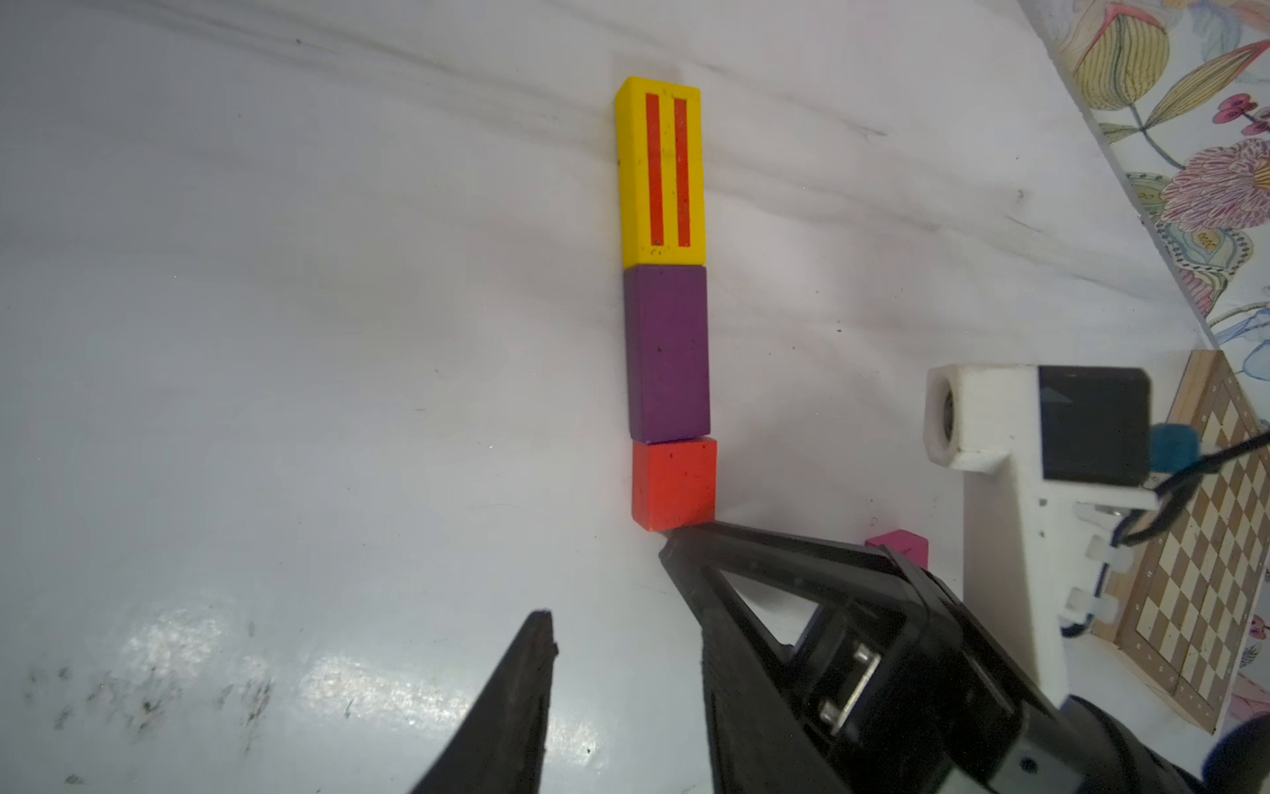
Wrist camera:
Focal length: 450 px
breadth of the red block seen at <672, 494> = 3.1 centimetres.
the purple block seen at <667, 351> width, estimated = 3.0 centimetres.
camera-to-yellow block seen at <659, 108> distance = 15.2 centimetres.
